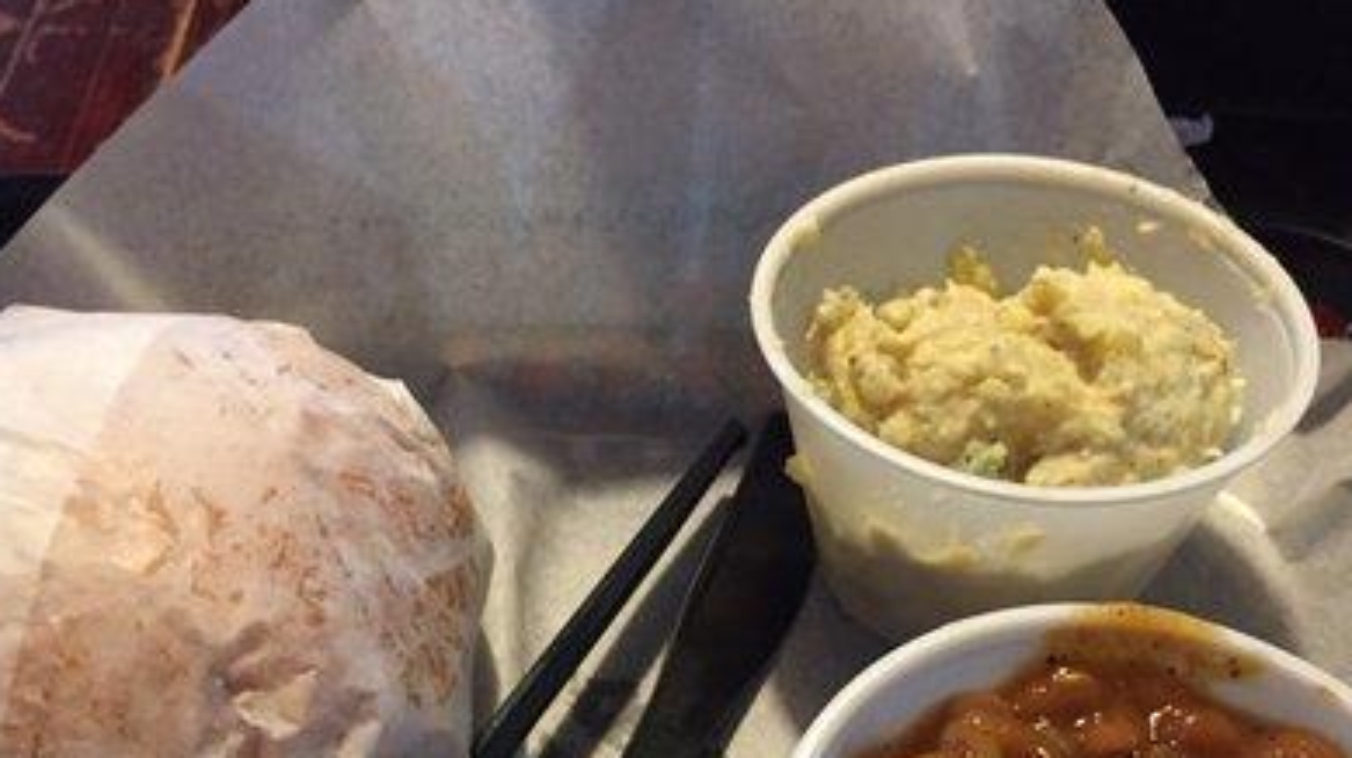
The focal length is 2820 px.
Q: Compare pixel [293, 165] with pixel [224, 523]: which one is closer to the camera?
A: pixel [224, 523]
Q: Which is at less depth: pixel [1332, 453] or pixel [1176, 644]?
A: pixel [1176, 644]
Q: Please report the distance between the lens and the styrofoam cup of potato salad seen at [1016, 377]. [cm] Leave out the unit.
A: 37.7
